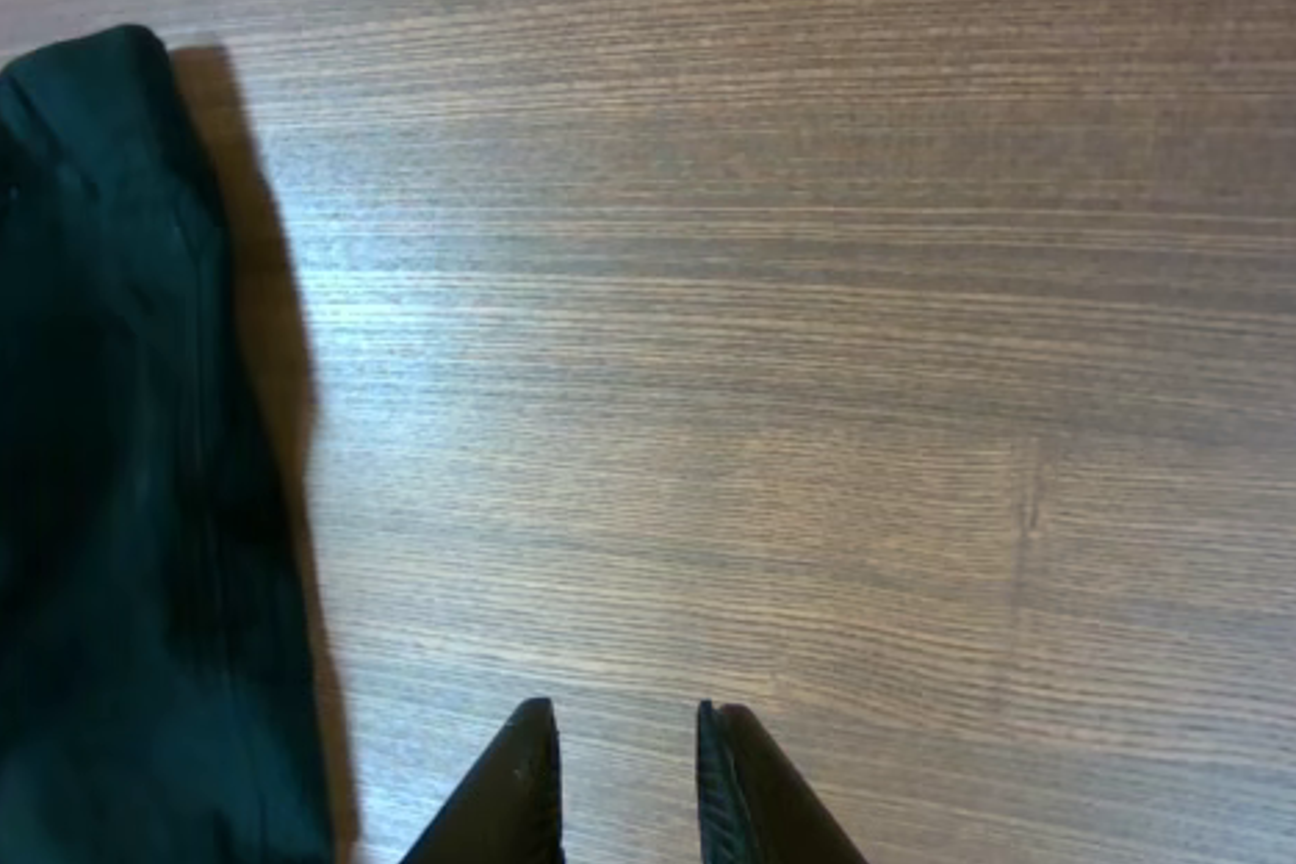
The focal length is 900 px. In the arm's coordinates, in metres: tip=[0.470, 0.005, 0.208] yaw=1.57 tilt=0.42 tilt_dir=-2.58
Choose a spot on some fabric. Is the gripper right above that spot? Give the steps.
Fabric: at (42, 721)
Spot straight below the gripper: (796, 467)
Gap right in the picture ≈ -0.312 m
Gap up in the picture ≈ -0.120 m
Picture right, in the arm's axes = (cos(yaw), sin(yaw)) = (cos(1.57), sin(1.57)) = (0.001, 1.000)
Picture up, in the arm's axes = (-sin(yaw), cos(yaw)) = (-1.000, 0.001)
Move = gap right × picture right + gap up × picture up = -0.312 × (0.001, 1.000) + (-0.120) × (-1.000, 0.001) = (0.120, -0.312) m
Target = tip + move = (0.470, 0.005) + (0.120, -0.312) = (0.590, -0.307) m
Distance to move = √(0.120² + (-0.312)²) = 0.334 m
Lined up (within 0.02 m)? 0.334 ≥ 0.02, so no
